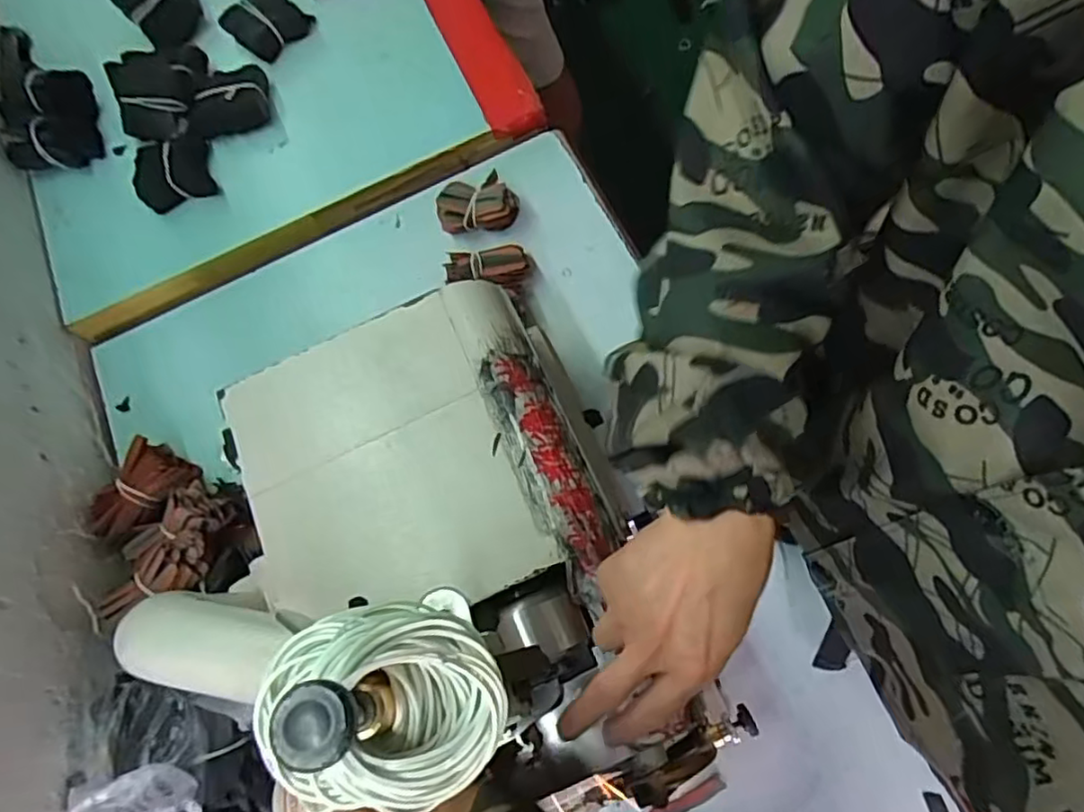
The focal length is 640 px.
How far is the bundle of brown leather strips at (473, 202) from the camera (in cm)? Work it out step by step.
Edges: (435, 202), (520, 202)
Real span ≈ 8.5 cm
Span in the image = 520 − 435 = 85 px
Depth = focal length × real span ÷ span in the image = 640 × 8.5 ÷ 85 = 64.0 cm
